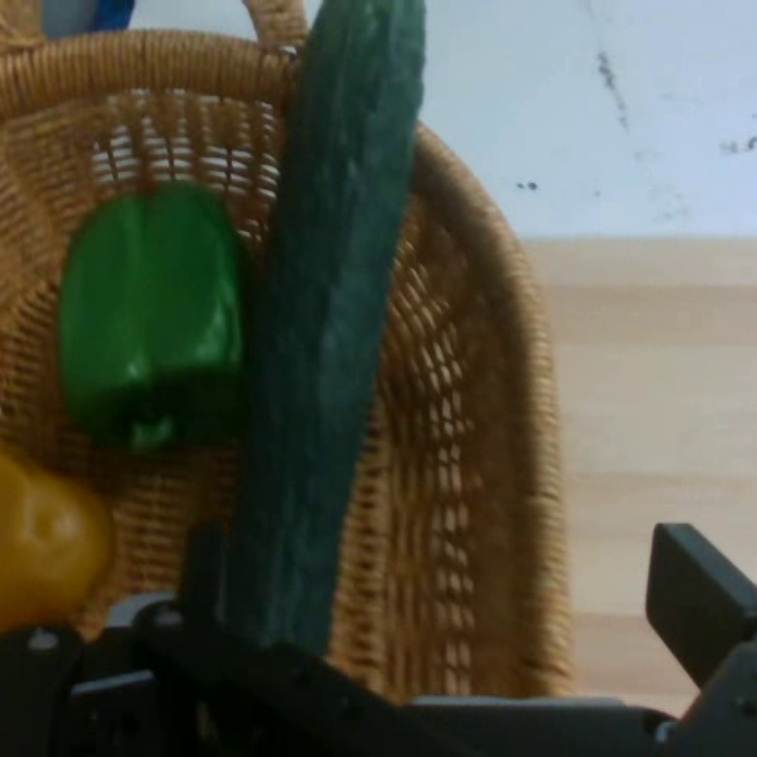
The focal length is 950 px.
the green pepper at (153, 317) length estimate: 0.083 m
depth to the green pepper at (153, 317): 0.288 m
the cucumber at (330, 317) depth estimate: 0.260 m
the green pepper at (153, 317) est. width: 0.059 m
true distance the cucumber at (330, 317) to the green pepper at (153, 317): 0.059 m
